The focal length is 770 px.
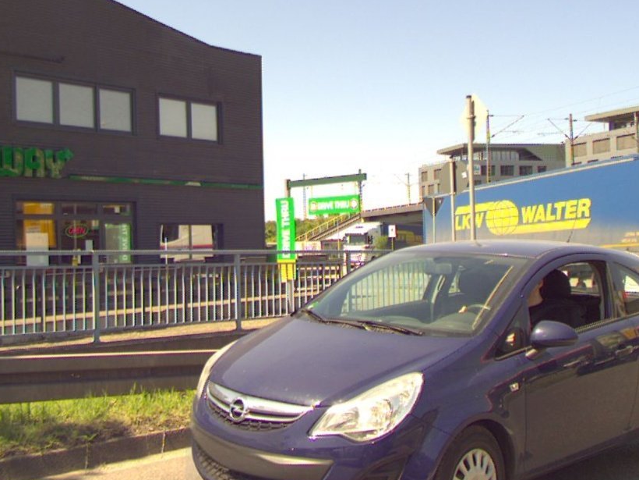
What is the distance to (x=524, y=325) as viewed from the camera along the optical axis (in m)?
4.87

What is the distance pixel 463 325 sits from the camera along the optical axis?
4194 millimetres

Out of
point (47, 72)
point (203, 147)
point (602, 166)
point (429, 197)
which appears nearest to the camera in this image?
point (47, 72)

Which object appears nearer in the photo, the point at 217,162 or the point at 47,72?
the point at 47,72

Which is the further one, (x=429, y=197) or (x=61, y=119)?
(x=429, y=197)

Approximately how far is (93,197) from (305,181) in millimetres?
5341

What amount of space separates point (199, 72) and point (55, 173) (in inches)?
225

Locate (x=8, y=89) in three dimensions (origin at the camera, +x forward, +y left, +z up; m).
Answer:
(17.12, 7.19, 3.35)

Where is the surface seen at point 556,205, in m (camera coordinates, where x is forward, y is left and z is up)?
(27.91, -8.01, 1.13)

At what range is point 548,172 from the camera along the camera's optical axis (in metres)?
28.3

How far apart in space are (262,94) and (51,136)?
776cm

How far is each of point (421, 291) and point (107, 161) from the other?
14584 millimetres

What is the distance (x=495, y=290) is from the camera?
4.45 m

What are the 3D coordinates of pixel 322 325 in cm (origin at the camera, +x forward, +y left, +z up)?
(446, -1, -47)

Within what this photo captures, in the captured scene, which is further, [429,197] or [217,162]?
[429,197]

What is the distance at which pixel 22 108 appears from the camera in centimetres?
1758

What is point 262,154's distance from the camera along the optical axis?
23.8 m

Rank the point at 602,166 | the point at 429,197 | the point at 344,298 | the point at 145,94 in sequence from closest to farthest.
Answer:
the point at 344,298
the point at 145,94
the point at 602,166
the point at 429,197

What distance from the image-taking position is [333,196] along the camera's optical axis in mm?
18968

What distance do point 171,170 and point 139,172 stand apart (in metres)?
1.13

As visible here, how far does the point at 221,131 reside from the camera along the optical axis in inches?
886

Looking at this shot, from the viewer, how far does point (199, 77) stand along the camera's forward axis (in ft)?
71.6

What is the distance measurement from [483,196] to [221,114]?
43.7 ft
